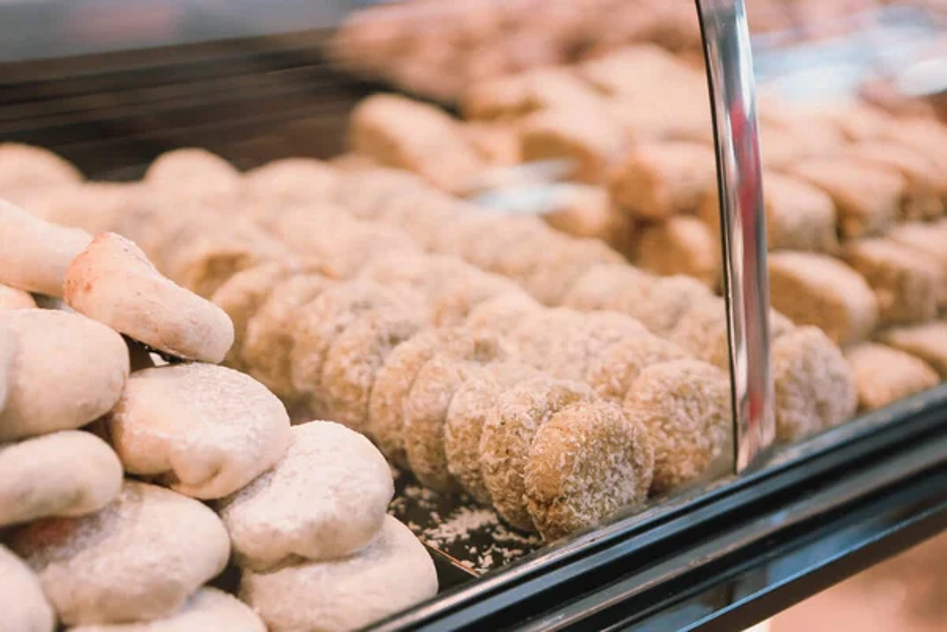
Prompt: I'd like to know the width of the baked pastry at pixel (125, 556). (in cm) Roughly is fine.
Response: about 7 cm

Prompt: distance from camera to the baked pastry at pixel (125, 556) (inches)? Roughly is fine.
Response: about 20 in

